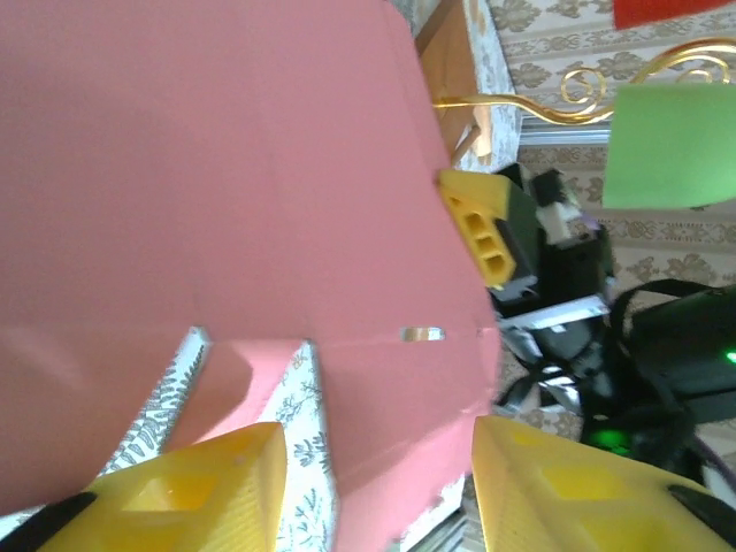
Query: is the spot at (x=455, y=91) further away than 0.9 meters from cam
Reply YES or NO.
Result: NO
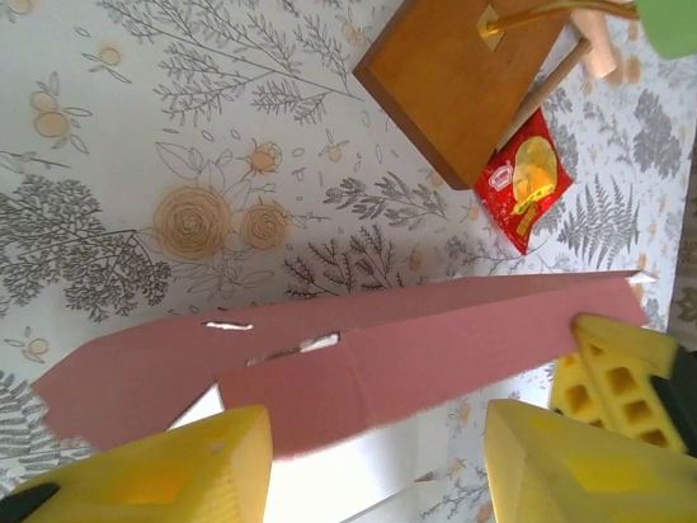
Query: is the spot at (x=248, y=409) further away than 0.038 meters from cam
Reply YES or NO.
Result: YES
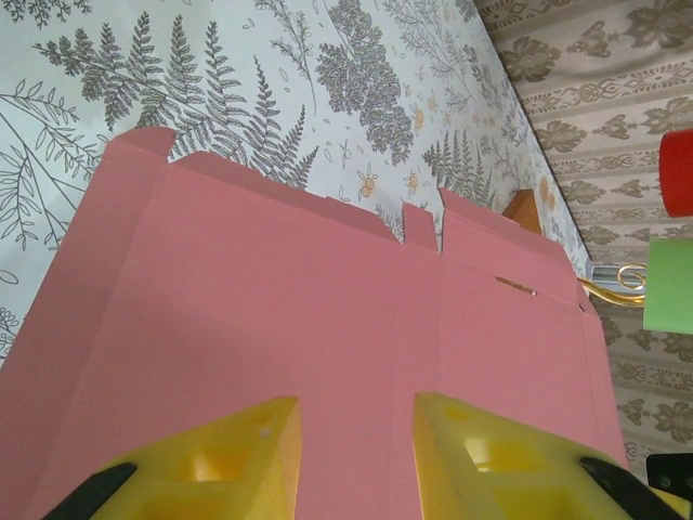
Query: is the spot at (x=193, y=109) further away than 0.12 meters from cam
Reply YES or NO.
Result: YES
